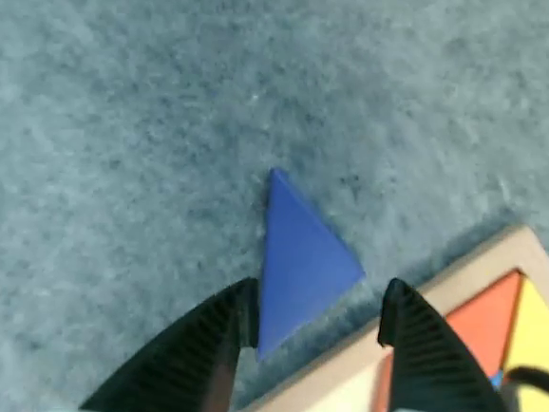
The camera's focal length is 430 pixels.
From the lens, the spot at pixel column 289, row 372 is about 15.4 cm away.
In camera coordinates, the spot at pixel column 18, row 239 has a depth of 15.4 cm.
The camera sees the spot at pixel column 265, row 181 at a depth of 15.0 cm.
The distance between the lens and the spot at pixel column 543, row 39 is 14.5 cm.
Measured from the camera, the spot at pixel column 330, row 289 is 14.3 cm away.
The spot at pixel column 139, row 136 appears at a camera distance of 15.1 cm.
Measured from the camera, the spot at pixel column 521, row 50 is 14.5 cm away.
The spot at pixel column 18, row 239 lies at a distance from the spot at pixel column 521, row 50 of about 18.6 cm.
